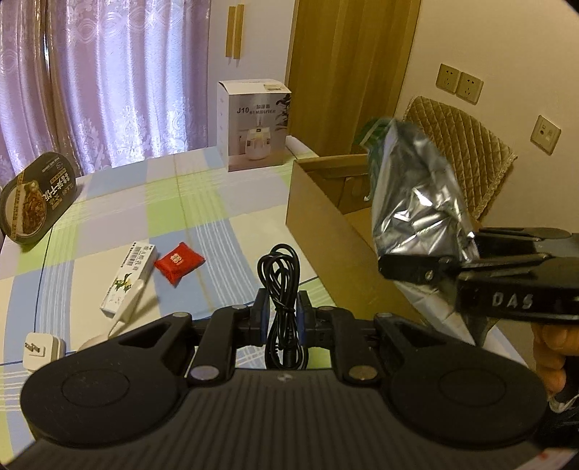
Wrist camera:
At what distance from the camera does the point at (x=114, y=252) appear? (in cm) 35.8 centimetres
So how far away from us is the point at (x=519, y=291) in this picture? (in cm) 9.2 centimetres
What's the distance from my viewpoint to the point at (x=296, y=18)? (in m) 0.512 metres
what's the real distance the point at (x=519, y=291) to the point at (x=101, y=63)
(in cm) 141.8 centimetres
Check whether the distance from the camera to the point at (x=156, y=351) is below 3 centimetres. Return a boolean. false
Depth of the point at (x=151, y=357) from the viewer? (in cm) 6.2 centimetres
